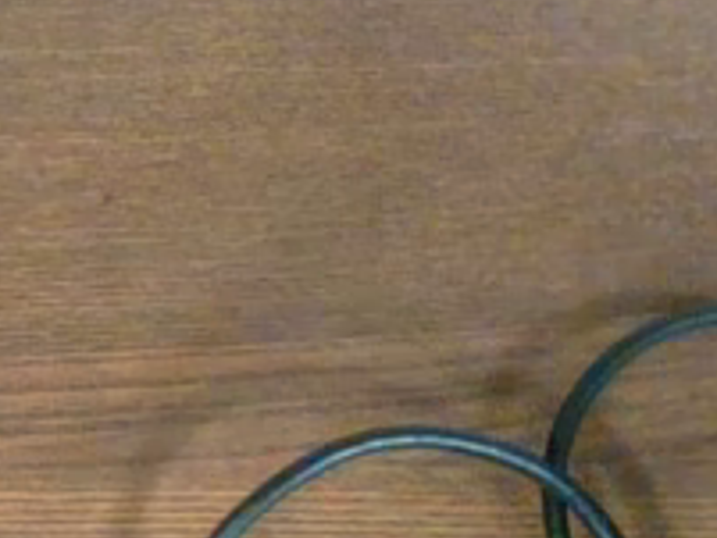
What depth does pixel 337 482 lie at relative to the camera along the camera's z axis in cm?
30.2

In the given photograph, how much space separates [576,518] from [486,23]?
0.145m

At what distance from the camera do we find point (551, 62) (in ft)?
1.169

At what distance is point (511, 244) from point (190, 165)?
9.0 cm

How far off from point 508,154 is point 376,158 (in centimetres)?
3.6

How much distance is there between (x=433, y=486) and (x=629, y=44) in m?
0.142

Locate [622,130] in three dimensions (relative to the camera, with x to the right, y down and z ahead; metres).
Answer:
(0.070, -0.037, 0.350)

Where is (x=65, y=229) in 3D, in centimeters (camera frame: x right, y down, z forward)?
(-8.2, -1.1, 32.1)

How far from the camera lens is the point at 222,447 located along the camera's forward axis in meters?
0.302

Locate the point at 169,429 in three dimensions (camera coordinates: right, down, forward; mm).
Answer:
(-50, 42, 302)

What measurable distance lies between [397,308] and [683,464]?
0.082 m

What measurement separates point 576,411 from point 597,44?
11.0 centimetres

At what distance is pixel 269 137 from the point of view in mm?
338

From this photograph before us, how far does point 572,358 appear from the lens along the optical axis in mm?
322

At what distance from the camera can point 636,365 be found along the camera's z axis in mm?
323

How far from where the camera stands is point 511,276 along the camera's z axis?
32.9 centimetres

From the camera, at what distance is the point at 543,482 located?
0.301m

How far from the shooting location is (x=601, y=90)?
1.164 ft
